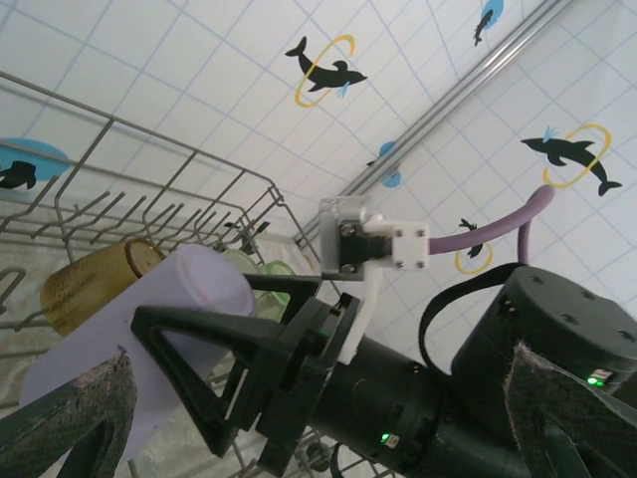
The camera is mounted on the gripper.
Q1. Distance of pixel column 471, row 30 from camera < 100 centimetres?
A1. yes

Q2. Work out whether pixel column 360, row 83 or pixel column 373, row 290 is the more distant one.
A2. pixel column 360, row 83

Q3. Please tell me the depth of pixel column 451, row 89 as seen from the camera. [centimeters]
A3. 83.7 centimetres

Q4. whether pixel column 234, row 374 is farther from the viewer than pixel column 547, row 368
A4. yes

